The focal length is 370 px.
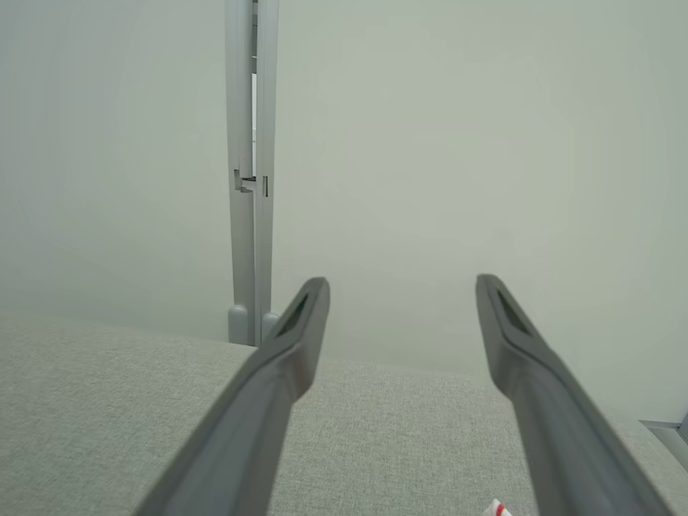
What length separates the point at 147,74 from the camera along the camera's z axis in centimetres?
63.0

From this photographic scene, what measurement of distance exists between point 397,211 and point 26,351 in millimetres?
504

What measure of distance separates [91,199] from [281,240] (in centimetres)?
36.2

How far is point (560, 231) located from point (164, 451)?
2.070ft

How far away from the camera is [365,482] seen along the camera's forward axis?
0.899 feet

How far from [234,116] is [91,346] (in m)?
0.405

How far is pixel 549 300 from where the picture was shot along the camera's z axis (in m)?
0.651

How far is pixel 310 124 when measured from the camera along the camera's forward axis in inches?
23.88

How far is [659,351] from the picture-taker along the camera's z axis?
25.83 inches

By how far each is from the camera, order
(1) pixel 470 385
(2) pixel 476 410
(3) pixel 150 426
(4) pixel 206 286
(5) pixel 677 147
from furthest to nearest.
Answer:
(4) pixel 206 286, (5) pixel 677 147, (1) pixel 470 385, (2) pixel 476 410, (3) pixel 150 426

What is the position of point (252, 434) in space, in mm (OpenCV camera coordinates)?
(-16, 32, 68)

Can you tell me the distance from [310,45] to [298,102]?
0.278 ft

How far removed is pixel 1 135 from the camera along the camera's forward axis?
0.706 m

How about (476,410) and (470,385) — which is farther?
(470,385)

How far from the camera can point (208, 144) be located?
658 millimetres

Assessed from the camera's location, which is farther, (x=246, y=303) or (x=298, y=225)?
(x=246, y=303)

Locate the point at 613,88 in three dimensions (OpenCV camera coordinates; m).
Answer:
(0.417, -0.263, 0.515)

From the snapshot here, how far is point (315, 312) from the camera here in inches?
3.91

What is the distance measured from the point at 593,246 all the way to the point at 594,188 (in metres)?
0.105

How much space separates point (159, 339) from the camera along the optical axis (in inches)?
17.34

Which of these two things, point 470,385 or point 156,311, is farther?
point 156,311

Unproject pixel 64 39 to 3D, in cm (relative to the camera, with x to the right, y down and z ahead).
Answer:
(-45.0, -35.3, 62.9)

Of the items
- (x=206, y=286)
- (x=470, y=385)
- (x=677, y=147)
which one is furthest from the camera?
(x=206, y=286)
